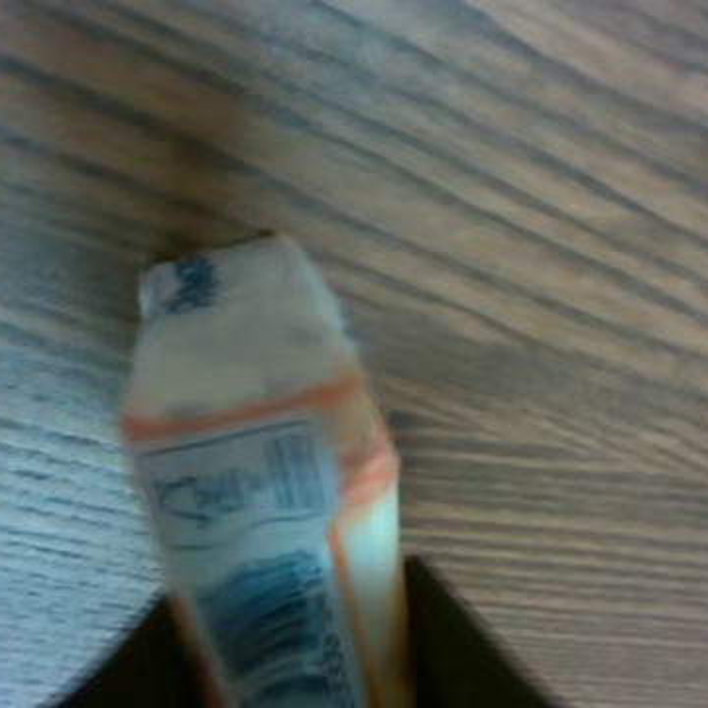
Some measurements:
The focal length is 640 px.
alignment move for the beige snack bag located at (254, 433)? No need to be exact. Answer in a sentence. -> The offset is 1 cm left and 4 cm up.
For this image, determine the depth of the barcode located at (264, 608). No need to be exact. Answer in a sentence. -> The barcode located at (264, 608) sits about 6 cm away.
